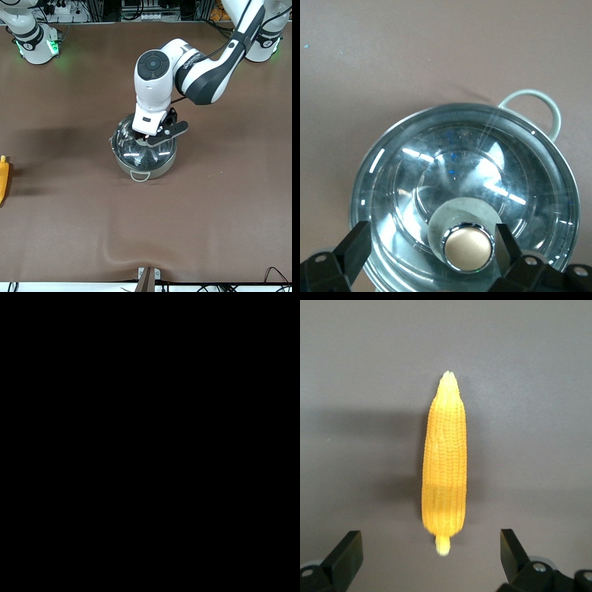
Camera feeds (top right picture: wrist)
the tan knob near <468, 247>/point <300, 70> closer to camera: The tan knob near <468, 247>
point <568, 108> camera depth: 363 millimetres
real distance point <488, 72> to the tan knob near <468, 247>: 264 millimetres
